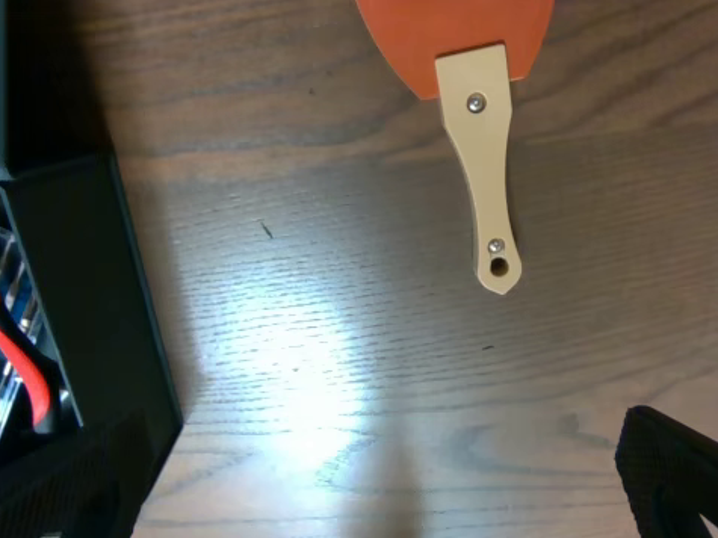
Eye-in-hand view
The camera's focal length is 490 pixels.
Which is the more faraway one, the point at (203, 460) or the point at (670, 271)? point at (203, 460)
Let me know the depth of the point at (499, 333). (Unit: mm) 297
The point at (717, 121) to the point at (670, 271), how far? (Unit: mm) 86
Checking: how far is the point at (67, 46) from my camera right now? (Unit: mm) 246
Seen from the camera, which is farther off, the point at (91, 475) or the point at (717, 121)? point at (717, 121)
